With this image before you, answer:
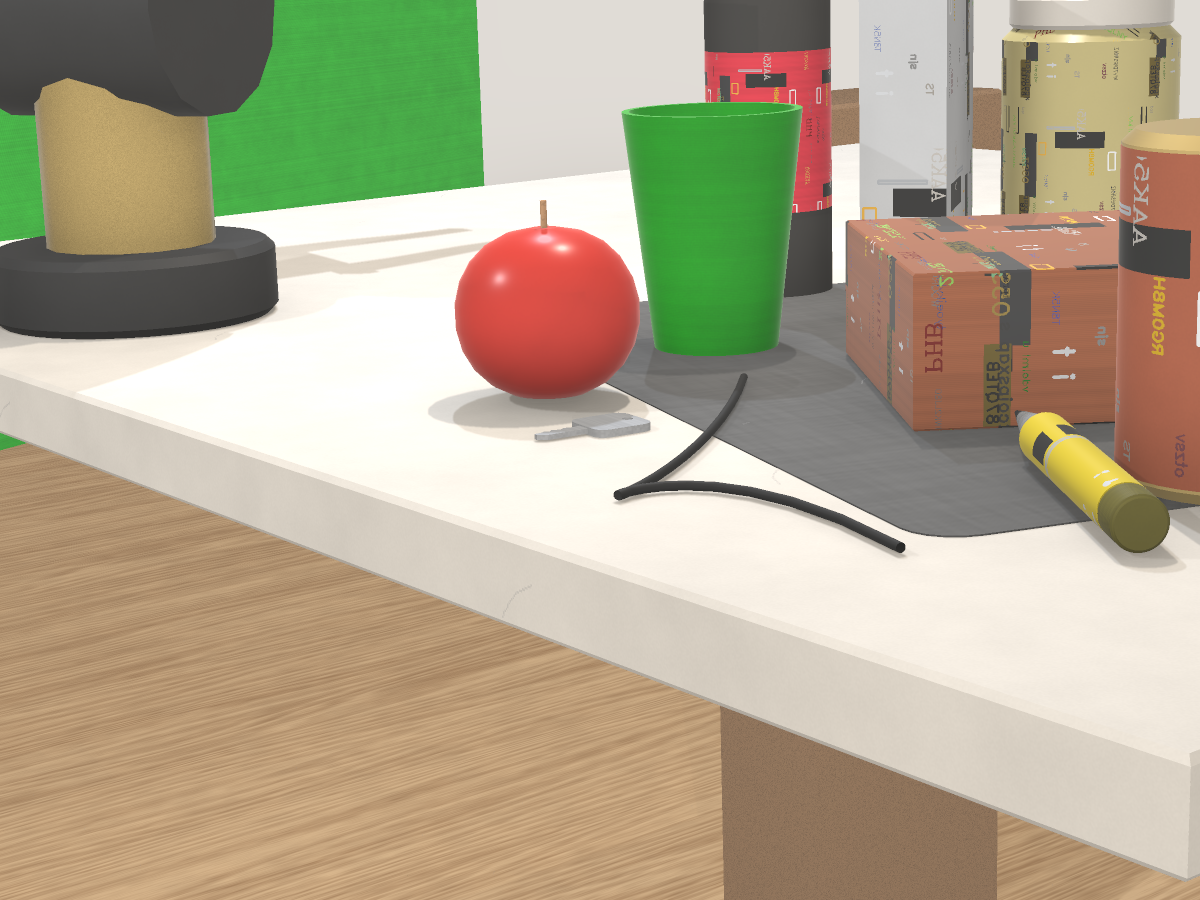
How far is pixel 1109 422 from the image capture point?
78.7 centimetres

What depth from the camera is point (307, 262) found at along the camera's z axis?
4.065ft

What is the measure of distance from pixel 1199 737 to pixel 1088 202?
0.555 m

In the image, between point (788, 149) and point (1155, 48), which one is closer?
point (788, 149)

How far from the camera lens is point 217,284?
3.382ft

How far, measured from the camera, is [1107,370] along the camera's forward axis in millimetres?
782

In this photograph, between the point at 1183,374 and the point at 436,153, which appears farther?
the point at 436,153

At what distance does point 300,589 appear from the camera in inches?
155.51

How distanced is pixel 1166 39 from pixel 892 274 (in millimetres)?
268

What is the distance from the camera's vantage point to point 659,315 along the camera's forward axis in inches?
37.02

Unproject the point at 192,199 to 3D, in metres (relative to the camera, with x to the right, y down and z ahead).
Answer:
(-0.190, -0.117, 1.050)

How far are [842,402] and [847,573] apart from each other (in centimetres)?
22.3

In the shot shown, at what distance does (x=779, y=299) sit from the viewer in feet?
3.088

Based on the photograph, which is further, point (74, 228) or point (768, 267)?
point (74, 228)

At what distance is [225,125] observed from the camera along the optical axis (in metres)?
5.626

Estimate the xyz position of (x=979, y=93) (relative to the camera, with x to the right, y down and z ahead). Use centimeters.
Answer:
(36.5, -34.3, 216.9)

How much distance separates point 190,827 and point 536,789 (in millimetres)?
454
